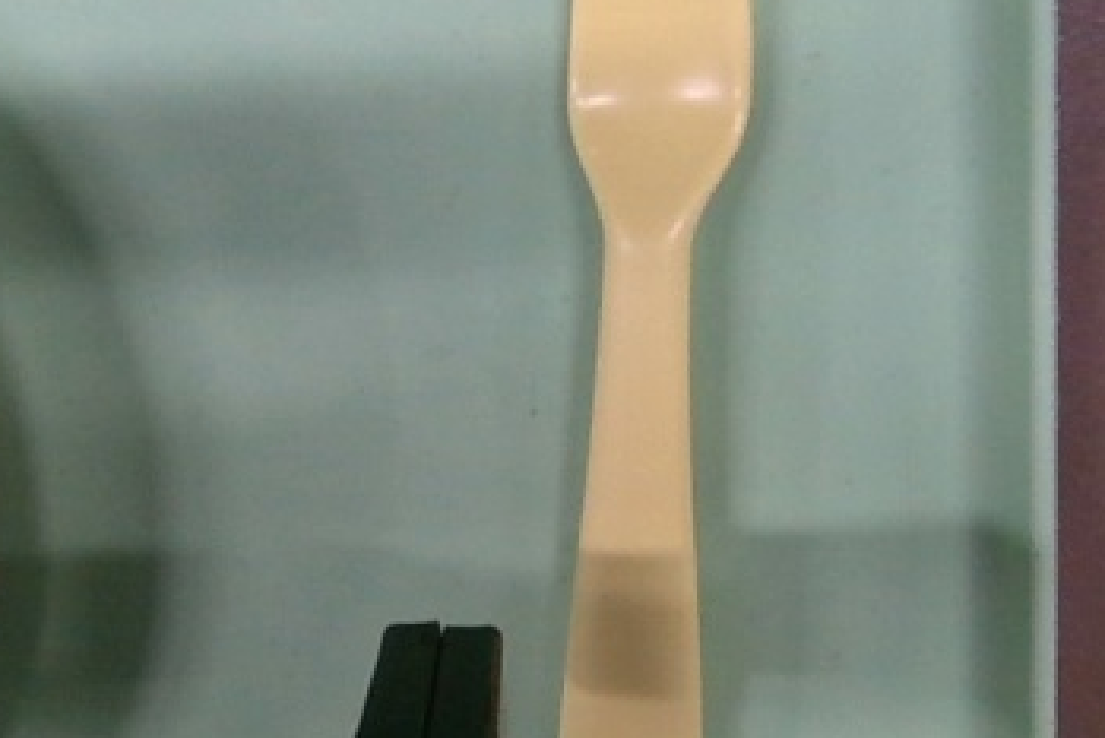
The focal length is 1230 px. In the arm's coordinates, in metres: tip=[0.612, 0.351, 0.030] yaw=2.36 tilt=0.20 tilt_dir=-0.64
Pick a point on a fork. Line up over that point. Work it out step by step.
Fork: at (660, 68)
Spot straight below the gripper: (486, 608)
Error right in the image ≈ 0.026 m
Error up in the image ≈ 0.083 m
Image right, in the arm's axes = (cos(yaw), sin(yaw)) = (cos(2.36), sin(2.36)) = (-0.710, 0.704)
Image up, in the arm's axes = (-sin(yaw), cos(yaw)) = (-0.704, -0.710)
Move = error right * image right + error up * image up = 0.026 * (-0.710, 0.704) + 0.083 * (-0.704, -0.710) = (-0.077, -0.041) m
New position = tip + move = (0.612, 0.351) + (-0.077, -0.041) = (0.535, 0.310) m
Length of the move = sqrt((-0.077)^2 + (-0.041)^2) = 0.087 m
Already lined up (within 0.02 m)? 0.087 >= 0.02, so no
